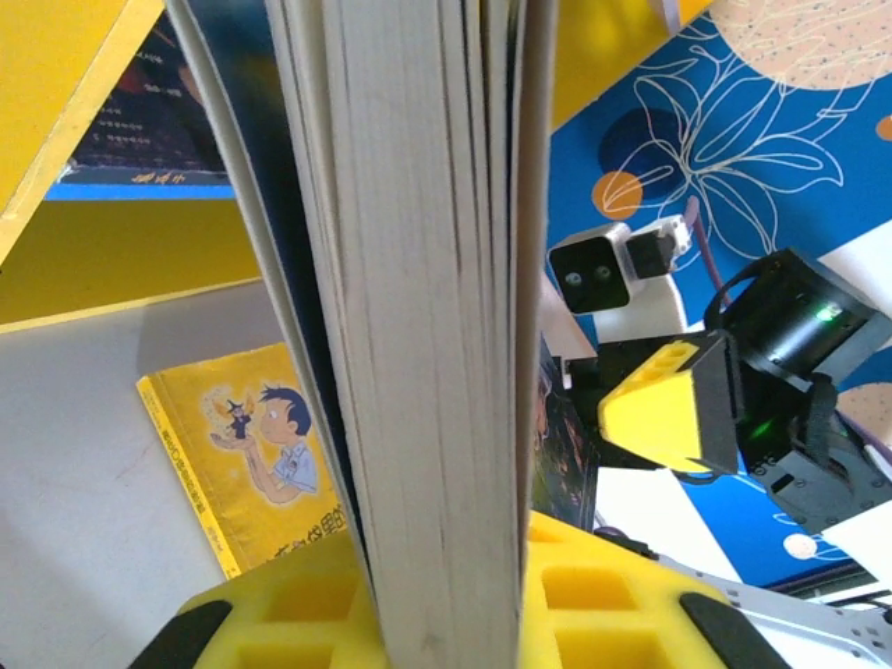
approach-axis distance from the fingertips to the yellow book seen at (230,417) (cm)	25.3
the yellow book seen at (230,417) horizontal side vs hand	left
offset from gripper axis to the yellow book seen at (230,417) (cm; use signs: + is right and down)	[-15.7, 14.9]
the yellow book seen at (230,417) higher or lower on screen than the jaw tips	higher
